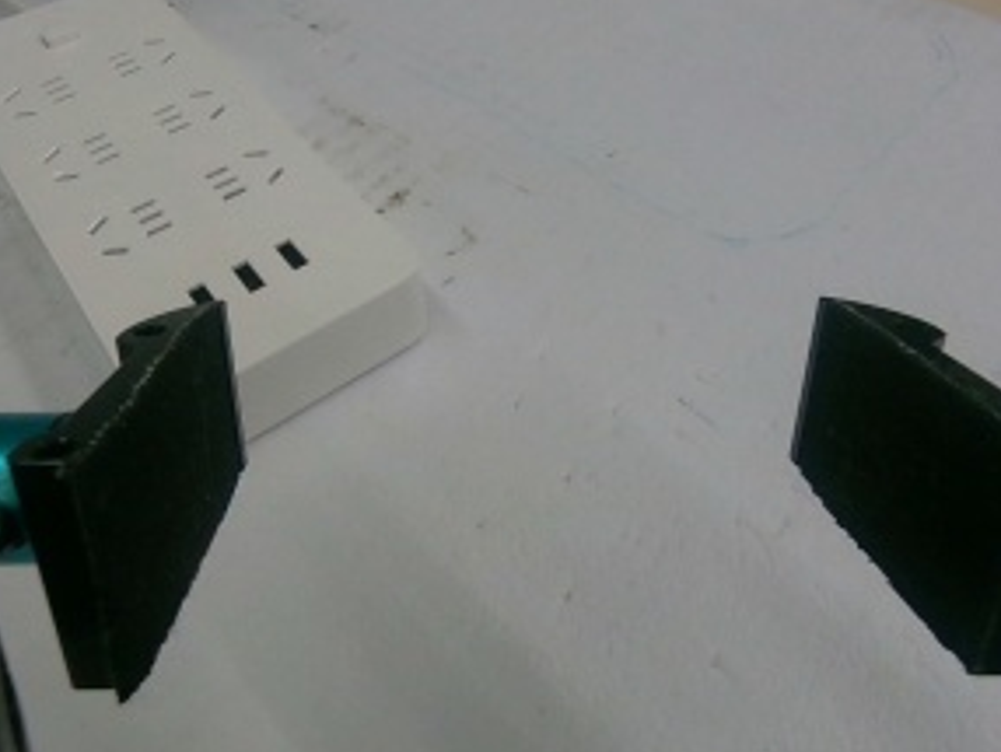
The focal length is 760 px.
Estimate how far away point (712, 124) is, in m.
0.298
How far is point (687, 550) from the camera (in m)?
0.197
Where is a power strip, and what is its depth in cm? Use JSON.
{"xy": [187, 204], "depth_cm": 23.4}
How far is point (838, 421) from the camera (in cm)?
10.0
